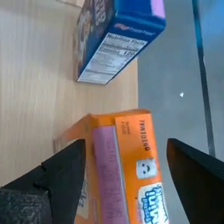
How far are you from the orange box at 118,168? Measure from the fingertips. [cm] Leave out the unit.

1.3

